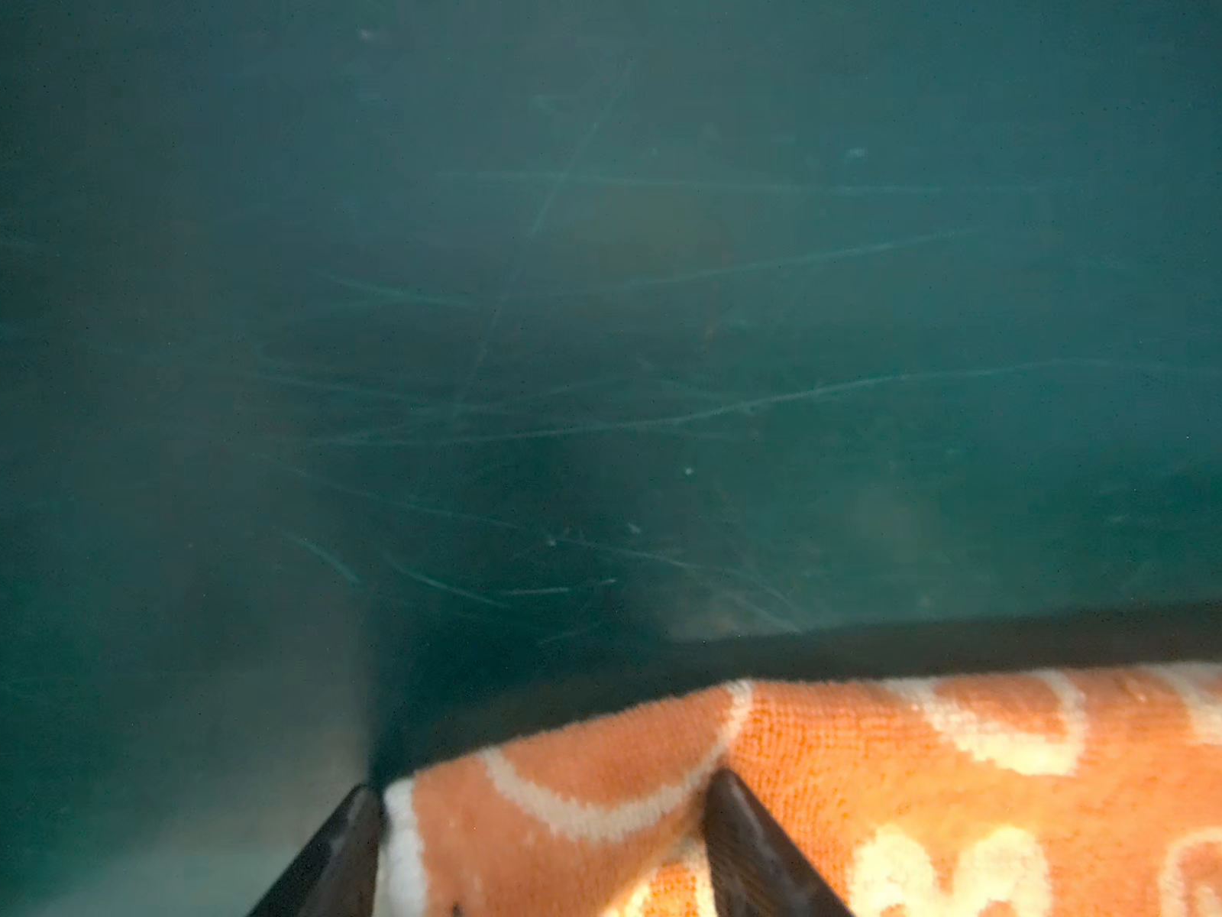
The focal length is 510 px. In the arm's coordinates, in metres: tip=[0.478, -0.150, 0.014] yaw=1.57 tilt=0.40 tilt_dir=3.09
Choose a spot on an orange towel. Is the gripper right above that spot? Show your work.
Orange towel: at (1087, 791)
Where the gripper would land: (538, 783)
Gap right in the image ~ 0.097 m
Gap up in the image ~ 0.001 m
Image right, in the arm's axes = (cos(yaw), sin(yaw)) = (cos(1.57), sin(1.57)) = (0.001, 1.000)
Image up, in the arm's axes = (-sin(yaw), cos(yaw)) = (-1.000, 0.001)
Move = gap right * image right + gap up * image up = 0.097 * (0.001, 1.000) + 0.001 * (-1.000, 0.001) = (-0.001, 0.097) m
New position = tip + move = (0.478, -0.150) + (-0.001, 0.097) = (0.477, -0.053) m
Length of the move = sqrt((-0.001)**2 + 0.097**2) = 0.097 m
Lined up (within 0.02 m)? 0.097 >= 0.02, so no
